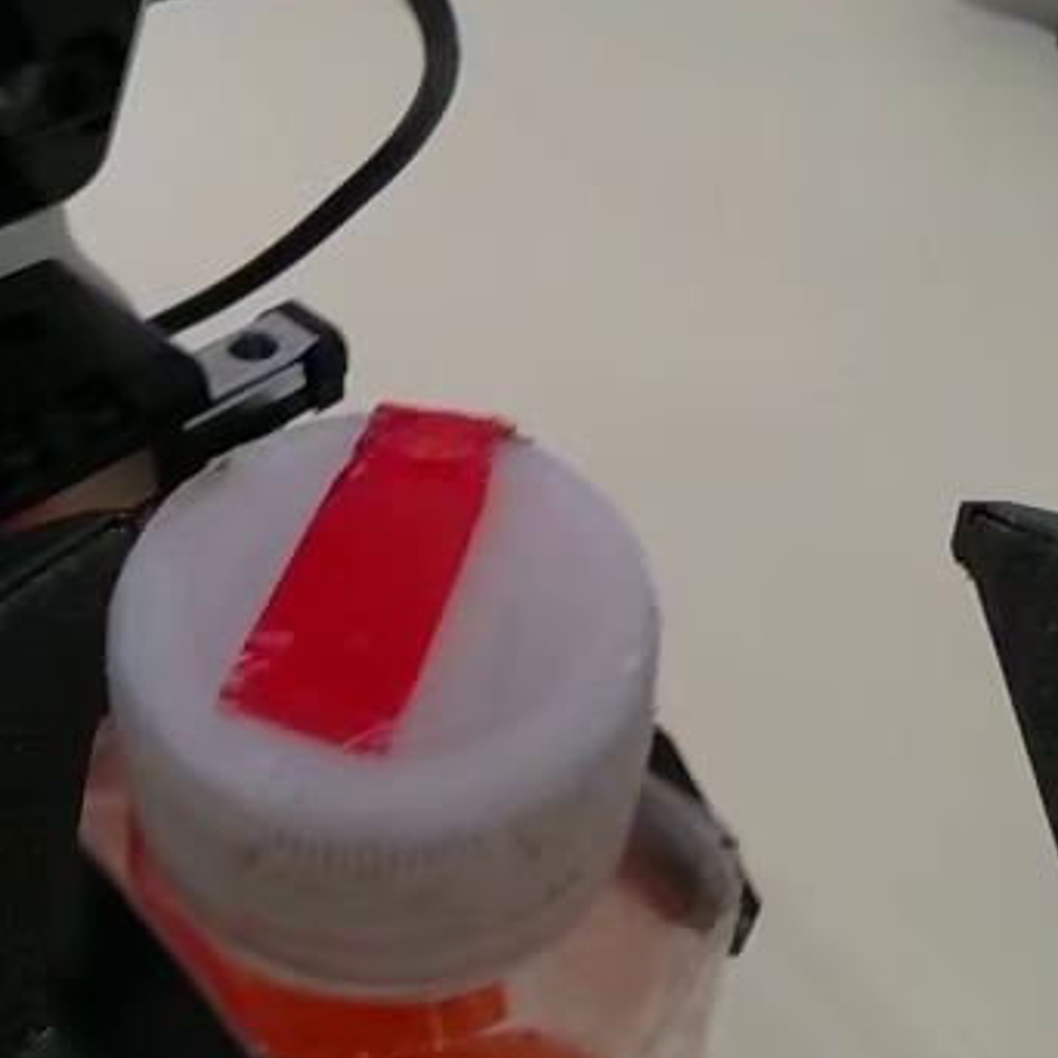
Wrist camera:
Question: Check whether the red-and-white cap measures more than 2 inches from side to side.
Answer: No.

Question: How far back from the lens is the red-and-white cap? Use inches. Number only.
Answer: 3.5

